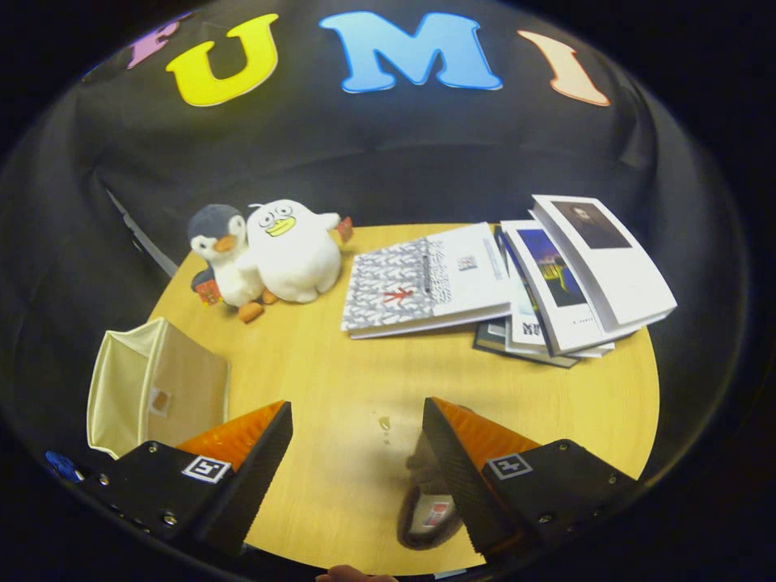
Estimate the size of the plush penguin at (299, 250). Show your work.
Actual span ≈ 15.1 cm
Opposite edges: (251, 253), (339, 249)
Span in pixels = √((339 - 251)² + (253 - 249)²) = 88 px
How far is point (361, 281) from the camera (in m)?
0.449
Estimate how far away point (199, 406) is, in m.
0.319
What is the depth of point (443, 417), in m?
0.120
